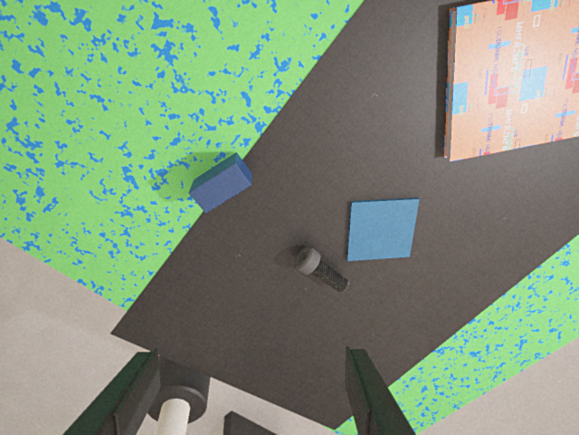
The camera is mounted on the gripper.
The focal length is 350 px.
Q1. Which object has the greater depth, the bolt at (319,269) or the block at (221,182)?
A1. bolt

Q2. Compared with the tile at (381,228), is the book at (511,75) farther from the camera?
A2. No.

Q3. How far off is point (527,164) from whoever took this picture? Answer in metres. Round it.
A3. 0.41

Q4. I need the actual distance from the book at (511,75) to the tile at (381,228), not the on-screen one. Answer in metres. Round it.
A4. 0.20

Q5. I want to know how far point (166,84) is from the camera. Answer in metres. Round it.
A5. 0.33

